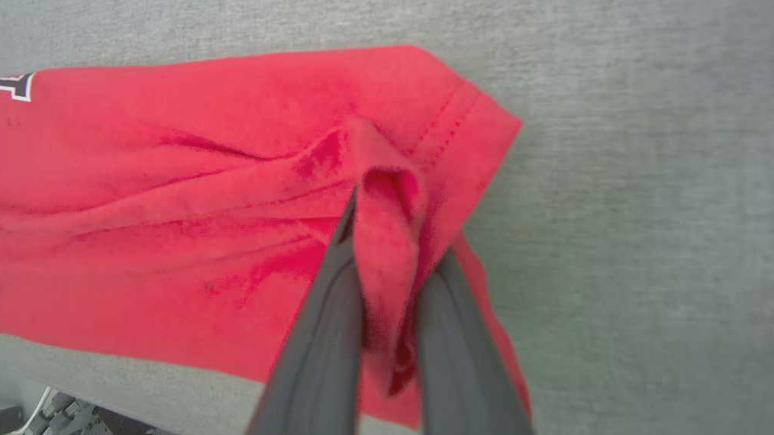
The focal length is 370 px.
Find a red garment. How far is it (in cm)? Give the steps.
Location: (144, 186)
Edge pixels: (206, 61), (214, 368)
Size in the image = sqrt((214 - 206)^2 + (368 - 61)^2) = 307 px
True size ≈ 12.8 cm
Depth = focal length * true size / size in the image = 370 * 12.8 / 307 = 15.4 cm
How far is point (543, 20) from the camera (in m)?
0.123
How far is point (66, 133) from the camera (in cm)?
16.6
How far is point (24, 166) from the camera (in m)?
0.174
